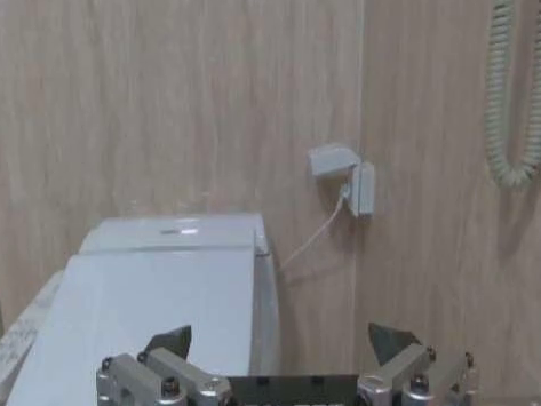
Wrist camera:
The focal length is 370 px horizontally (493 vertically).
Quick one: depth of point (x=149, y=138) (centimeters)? 105.2 centimeters
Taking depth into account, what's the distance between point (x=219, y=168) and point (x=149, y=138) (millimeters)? 206 millimeters
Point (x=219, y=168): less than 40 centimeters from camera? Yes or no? no
